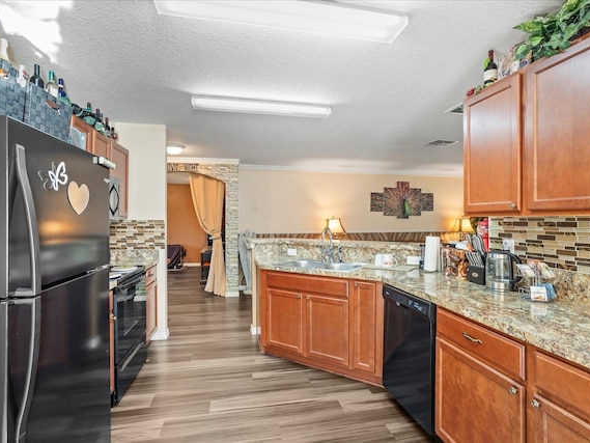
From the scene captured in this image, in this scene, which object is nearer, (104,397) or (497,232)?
(104,397)

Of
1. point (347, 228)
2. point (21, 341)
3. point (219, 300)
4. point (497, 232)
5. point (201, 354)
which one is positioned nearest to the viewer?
point (21, 341)

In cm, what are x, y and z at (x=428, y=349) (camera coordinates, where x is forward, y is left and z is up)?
(185, -81, -77)

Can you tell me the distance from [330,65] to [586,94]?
1.48 meters

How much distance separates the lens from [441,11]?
1620 mm

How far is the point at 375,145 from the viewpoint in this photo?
183 inches

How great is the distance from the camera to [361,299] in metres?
2.52

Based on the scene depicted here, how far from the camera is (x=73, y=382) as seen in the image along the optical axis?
1254 mm

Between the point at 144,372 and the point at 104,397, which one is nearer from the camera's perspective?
the point at 104,397

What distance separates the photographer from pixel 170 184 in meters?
9.11

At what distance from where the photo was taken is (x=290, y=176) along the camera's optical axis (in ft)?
21.2

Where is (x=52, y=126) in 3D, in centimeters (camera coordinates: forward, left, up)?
(147, 112, 44)

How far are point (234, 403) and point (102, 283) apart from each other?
140 cm

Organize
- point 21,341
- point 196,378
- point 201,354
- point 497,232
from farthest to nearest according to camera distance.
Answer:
1. point 201,354
2. point 196,378
3. point 497,232
4. point 21,341

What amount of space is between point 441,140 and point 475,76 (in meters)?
2.10

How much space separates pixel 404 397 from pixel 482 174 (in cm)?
154

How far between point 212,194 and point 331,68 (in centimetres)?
408

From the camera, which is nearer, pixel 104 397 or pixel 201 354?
pixel 104 397

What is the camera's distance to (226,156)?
530 centimetres

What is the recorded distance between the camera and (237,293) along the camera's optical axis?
18.4 feet

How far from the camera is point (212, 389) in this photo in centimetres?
252

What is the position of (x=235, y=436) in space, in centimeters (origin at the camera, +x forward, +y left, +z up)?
(197, 37, -135)

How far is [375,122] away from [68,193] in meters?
3.09
